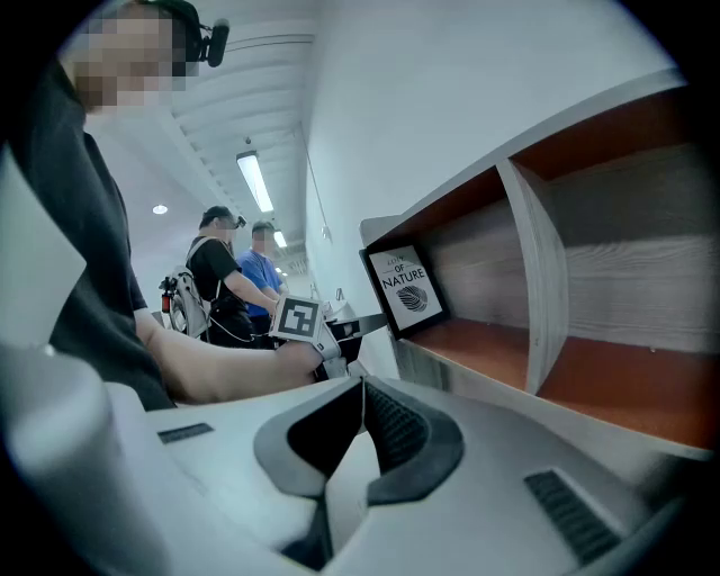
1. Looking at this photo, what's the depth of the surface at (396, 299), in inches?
13.7 inches
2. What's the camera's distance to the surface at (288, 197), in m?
2.507 meters
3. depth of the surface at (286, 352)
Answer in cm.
22.2 centimeters
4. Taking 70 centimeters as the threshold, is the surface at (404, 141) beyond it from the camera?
no
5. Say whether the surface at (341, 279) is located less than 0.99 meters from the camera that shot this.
no
